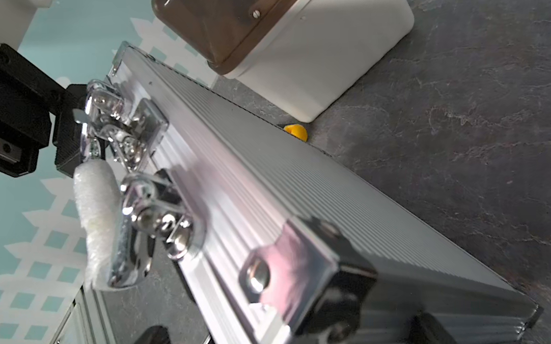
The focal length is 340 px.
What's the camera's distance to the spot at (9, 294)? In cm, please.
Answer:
Somewhere near 66.2 centimetres.
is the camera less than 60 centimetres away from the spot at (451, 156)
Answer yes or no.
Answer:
yes
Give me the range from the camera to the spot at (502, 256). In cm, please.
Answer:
24.7 centimetres or so.
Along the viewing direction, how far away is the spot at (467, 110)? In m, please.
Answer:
Around 0.300 metres.
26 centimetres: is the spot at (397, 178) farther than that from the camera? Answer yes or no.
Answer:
yes
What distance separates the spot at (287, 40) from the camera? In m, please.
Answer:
0.332 metres from the camera.
